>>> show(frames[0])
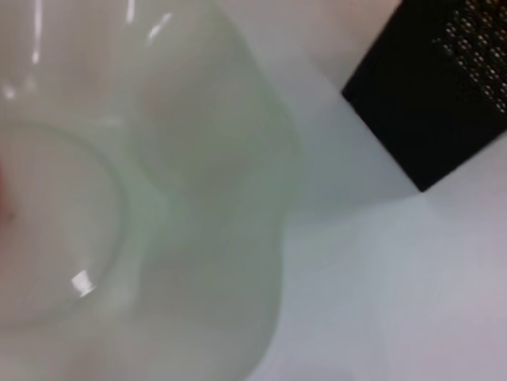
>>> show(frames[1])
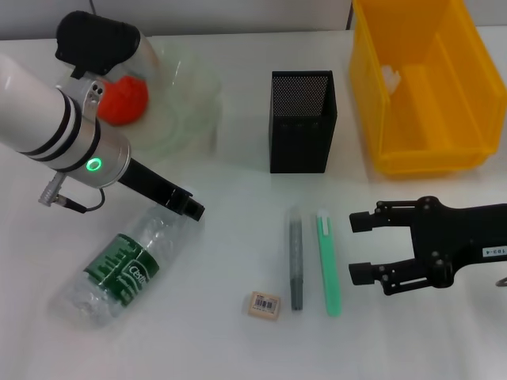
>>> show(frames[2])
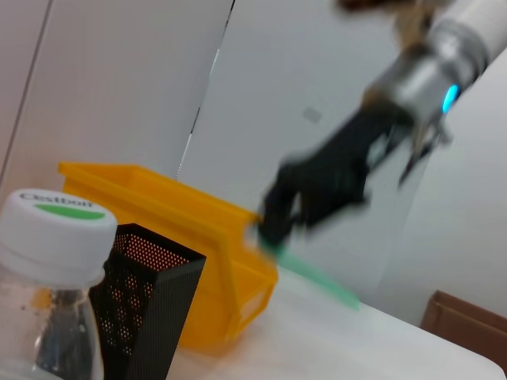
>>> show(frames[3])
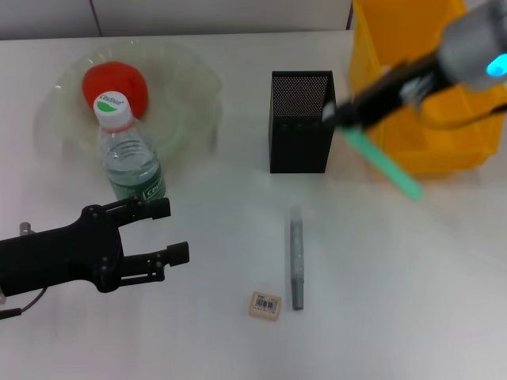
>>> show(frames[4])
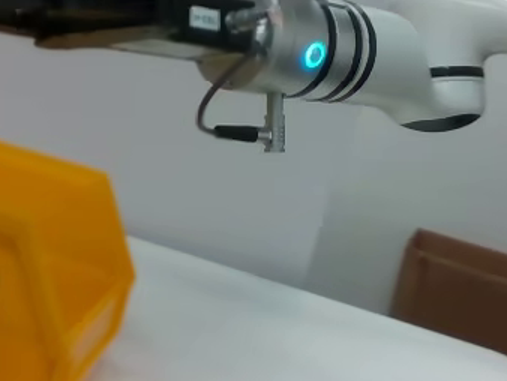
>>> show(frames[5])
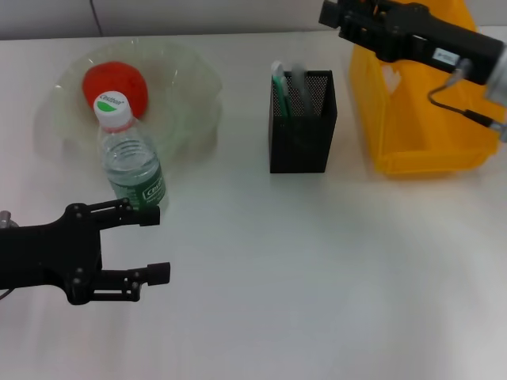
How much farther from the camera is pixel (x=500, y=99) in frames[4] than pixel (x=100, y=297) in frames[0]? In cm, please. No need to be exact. 254 cm
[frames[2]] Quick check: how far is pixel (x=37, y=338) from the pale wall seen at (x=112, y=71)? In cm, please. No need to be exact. 55 cm
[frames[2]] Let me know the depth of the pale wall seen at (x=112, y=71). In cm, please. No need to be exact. 64 cm
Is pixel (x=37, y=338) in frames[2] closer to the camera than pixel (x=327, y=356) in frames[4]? yes
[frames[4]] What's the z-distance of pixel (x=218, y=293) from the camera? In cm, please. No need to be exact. 78 cm
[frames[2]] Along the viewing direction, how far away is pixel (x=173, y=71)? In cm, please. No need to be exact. 77 cm
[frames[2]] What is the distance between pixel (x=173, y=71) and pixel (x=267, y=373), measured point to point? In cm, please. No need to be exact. 48 cm
